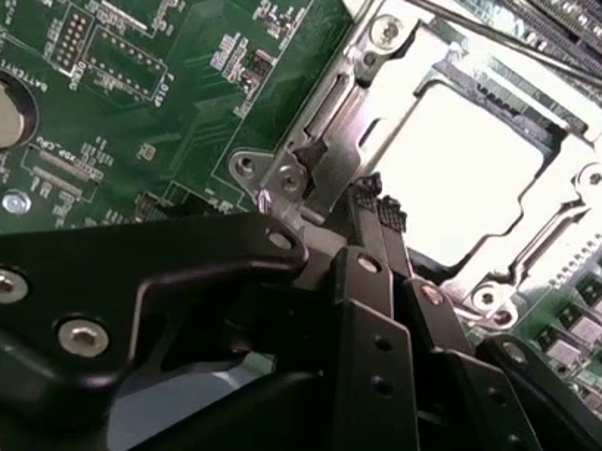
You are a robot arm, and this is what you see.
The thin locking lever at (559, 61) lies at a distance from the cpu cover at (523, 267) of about 59 millimetres.
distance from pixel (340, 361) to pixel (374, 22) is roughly 93 millimetres
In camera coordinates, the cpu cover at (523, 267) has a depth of 171 millimetres.
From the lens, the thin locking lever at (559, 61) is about 149 millimetres away.
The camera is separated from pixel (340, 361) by 83 millimetres.
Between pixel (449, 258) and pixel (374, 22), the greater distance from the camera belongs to pixel (449, 258).
